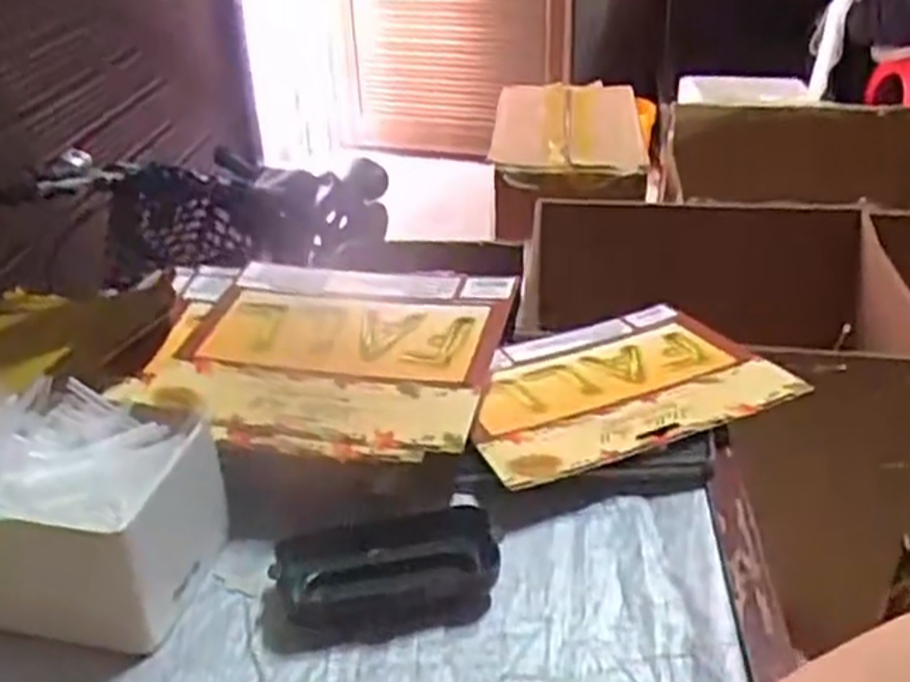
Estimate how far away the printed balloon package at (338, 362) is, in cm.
54.9
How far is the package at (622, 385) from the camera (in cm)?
57.5
